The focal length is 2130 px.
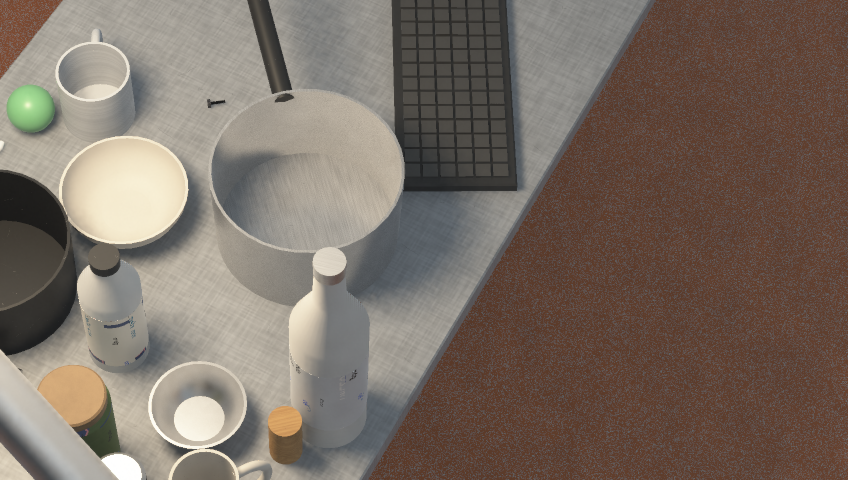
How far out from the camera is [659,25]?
339.1cm

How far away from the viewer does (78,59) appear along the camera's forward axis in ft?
7.55

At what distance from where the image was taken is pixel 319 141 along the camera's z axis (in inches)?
90.40

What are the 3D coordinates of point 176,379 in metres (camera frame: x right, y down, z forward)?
(-0.249, 0.140, 2.144)

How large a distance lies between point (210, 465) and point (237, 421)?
7.9 centimetres

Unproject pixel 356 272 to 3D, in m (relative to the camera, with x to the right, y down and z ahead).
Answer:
(-0.069, 0.033, 2.186)

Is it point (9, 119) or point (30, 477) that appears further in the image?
point (9, 119)

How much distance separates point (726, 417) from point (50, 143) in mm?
1157

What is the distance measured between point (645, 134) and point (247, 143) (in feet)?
3.78

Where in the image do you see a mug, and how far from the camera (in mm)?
[95,90], 2347 mm

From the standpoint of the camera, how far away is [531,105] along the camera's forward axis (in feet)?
7.76

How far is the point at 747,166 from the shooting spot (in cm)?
325.6

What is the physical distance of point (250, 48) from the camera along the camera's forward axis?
2.39m

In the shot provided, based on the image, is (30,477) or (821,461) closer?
(30,477)

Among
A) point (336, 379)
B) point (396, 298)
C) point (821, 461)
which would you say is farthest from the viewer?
point (821, 461)

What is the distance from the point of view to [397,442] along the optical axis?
298.9 cm

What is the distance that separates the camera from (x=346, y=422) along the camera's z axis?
2.10m

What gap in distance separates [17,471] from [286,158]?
0.45 m

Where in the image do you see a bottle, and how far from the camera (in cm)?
(329, 356), 197.5 cm
